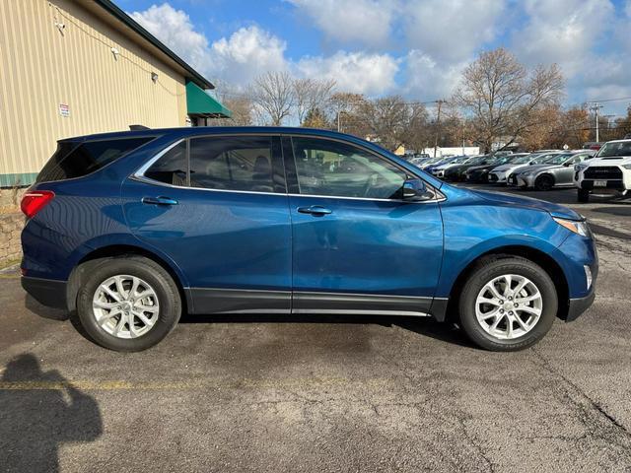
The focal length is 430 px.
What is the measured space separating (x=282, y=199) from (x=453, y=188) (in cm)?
140

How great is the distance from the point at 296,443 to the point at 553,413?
166 centimetres

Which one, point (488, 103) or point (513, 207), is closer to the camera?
point (513, 207)

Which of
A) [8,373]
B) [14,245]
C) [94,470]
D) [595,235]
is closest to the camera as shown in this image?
[94,470]

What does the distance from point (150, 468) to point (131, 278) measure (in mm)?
1608

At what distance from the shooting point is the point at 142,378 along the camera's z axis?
318 cm

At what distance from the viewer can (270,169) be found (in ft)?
11.5

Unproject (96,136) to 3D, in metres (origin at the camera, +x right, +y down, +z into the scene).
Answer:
(-1.87, -0.85, 3.68)

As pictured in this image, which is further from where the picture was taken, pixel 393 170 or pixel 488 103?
pixel 488 103

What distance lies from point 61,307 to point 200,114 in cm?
1913

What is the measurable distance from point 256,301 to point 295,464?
1408mm

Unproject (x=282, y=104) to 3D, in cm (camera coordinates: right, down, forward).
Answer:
(-342, -1362, 4472)

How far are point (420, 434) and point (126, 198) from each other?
2.70m

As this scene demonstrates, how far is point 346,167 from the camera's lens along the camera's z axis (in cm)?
354

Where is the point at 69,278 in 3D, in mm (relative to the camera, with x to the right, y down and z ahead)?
(-1985, 338, 3488)

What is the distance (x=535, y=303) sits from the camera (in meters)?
3.49

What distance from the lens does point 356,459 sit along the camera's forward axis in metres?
2.36

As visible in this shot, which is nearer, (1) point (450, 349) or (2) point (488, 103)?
(1) point (450, 349)

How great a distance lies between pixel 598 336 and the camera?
390 centimetres

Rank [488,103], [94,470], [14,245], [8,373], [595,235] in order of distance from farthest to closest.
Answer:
[488,103] > [595,235] > [14,245] > [8,373] > [94,470]

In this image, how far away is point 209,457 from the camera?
2.37 metres

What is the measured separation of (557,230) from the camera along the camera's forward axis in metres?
3.46

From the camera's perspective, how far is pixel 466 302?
345 cm
